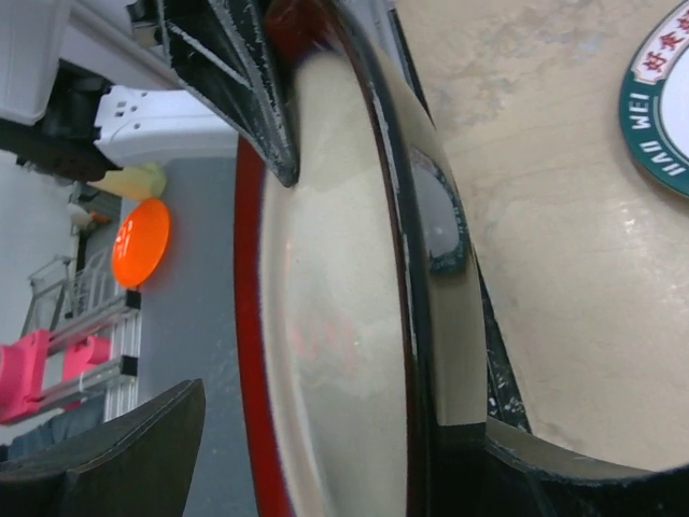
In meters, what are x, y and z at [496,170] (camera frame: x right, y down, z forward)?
(0.142, -0.082, 0.452)

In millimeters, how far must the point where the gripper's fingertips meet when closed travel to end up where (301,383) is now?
45

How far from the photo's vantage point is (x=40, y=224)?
2648 mm

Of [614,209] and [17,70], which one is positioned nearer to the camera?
[17,70]

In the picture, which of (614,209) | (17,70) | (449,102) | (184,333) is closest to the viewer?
(17,70)

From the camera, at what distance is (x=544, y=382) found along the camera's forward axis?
1.224ft

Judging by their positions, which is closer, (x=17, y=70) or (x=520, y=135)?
(x=17, y=70)

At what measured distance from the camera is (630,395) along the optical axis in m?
0.339

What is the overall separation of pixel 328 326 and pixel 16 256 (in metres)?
2.956

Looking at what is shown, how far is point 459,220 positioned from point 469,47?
49.4cm

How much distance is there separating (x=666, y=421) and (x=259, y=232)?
0.983 feet

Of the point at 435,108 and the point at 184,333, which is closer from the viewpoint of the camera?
the point at 435,108

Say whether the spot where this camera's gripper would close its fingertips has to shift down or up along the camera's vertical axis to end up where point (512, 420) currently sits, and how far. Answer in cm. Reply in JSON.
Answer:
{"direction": "down", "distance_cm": 9.0}

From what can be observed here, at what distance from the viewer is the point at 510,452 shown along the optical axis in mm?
79

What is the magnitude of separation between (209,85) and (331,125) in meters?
0.070

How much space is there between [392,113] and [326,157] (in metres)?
0.072

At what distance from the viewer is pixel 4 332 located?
7.482ft

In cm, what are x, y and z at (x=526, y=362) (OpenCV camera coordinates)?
(14.6, 8.4, 38.5)

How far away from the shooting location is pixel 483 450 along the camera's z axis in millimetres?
82

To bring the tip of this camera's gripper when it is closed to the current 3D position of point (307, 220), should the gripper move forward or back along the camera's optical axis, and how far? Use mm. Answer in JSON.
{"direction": "forward", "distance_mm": 25}

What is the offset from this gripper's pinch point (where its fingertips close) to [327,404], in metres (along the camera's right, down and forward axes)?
(0.008, 0.013, 0.018)

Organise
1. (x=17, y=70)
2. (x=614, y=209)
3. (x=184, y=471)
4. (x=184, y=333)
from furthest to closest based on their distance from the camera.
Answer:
(x=184, y=333) > (x=614, y=209) > (x=17, y=70) > (x=184, y=471)

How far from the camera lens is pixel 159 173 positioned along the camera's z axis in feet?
2.603

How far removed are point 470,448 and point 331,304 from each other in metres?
0.080

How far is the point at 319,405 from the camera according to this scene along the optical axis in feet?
0.558

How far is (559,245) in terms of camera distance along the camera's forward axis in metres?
0.398

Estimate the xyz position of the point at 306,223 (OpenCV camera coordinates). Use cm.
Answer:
(-1.4, -1.3, 17.2)
